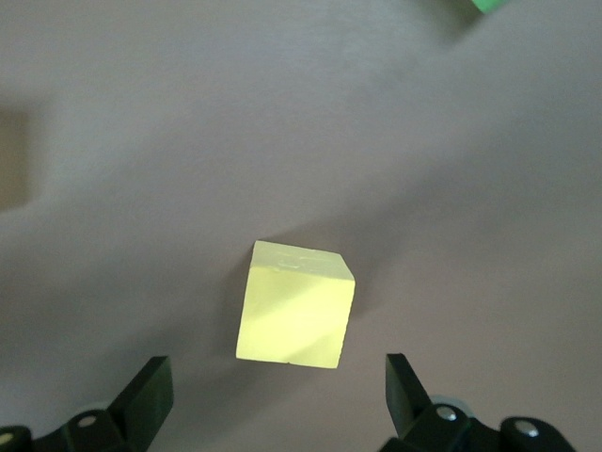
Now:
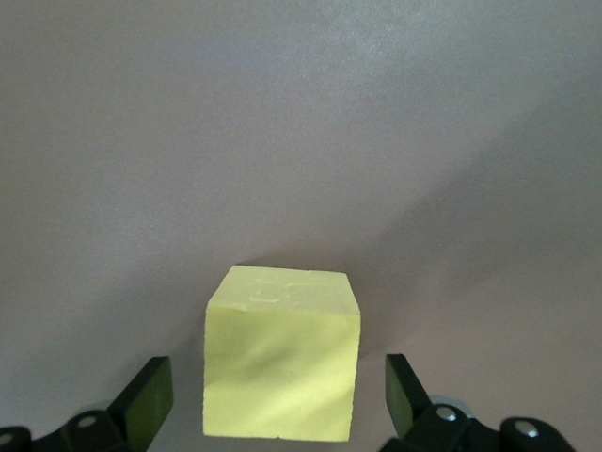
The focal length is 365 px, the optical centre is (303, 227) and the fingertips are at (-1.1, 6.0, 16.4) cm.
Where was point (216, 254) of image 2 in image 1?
[243, 233]
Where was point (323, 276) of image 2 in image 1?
[324, 254]
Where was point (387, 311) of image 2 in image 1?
[371, 282]
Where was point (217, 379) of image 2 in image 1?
[251, 318]
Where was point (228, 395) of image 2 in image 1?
[256, 330]
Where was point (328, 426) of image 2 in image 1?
[324, 356]
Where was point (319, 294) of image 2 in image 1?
[326, 265]
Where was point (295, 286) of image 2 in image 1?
[306, 259]
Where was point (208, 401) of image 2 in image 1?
[242, 334]
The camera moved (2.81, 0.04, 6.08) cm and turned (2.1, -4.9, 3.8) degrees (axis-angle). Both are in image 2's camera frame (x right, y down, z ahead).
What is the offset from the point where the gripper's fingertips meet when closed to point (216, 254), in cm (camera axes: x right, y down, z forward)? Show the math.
Same point in image 1: (243, 233)
Lens distortion: small
With the camera's turn undone = (243, 233) rotated by (-2.1, 4.9, -3.8) degrees = (276, 249)
Disparity in x = 276 - 216 = 60 px
Pixels from centre = 276 - 303 = -27 px
Depth = (focal length × move right - pixels from centre × move ahead) / disparity = (365 × 2.81 - (-27) × 6.08) / 60 = (1025.65 - (-164.16)) / 60 = 1189.81 / 60 = 19.8 cm
Right of the camera = (x - centre x) × depth / focal length = (216 - 303) × 19.8 / 365 = -4.7 cm
Down from the camera = (y - centre y) × depth / focal length = (254 - 227) × 19.8 / 365 = 1.5 cm
From the fingertips = (right, down, depth) - fingertips = (-4.7, 1.5, 19.8) - (-1.1, 6.0, 16.4) = (-3.6, -4.5, 3.4) cm
Between the fingers? no
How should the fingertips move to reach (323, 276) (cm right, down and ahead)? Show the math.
Same point in image 1: (324, 254)
Lens distortion: small
With the camera's turn undone = (324, 254) rotated by (-2.1, 4.9, -3.8) degrees = (358, 265)
Disparity in x = 358 - 323 = 35 px
Pixels from centre = 358 - 303 = 55 px
Depth = (focal length × move right - pixels from centre × move ahead) / disparity = (365 × 2.81 - 55 × 6.08) / 35 = (1025.65 - 334.4) / 35 = 691.25 / 35 = 19.8 cm
Right of the camera = (x - centre x) × depth / focal length = (323 - 303) × 19.8 / 365 = 1.1 cm
Down from the camera = (y - centre y) × depth / focal length = (276 - 227) × 19.8 / 365 = 2.7 cm
From the fingertips = (right, down, depth) - fingertips = (1.1, 2.7, 19.8) - (-1.1, 6.0, 16.4) = (2.2, -3.3, 3.4) cm
Between the fingers? no
